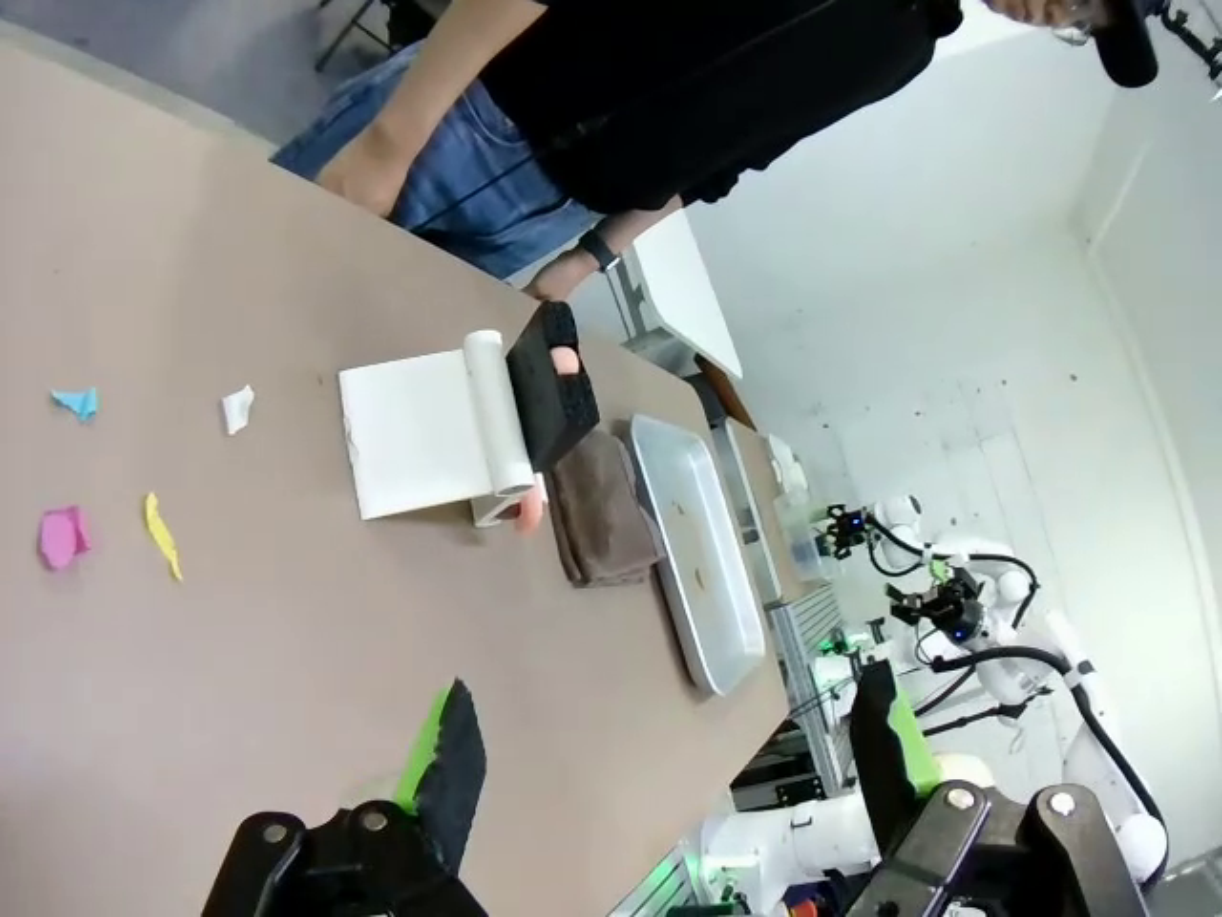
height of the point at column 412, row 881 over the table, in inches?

9.2 inches.

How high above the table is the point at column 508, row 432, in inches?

3.6 inches.

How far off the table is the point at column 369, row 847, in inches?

8.8 inches.

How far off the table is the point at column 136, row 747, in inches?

0.0 inches.

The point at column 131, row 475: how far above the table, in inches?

0.0 inches.

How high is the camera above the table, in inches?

12.1 inches.

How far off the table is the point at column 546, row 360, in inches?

5.6 inches.

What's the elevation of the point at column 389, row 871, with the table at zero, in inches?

9.0 inches.

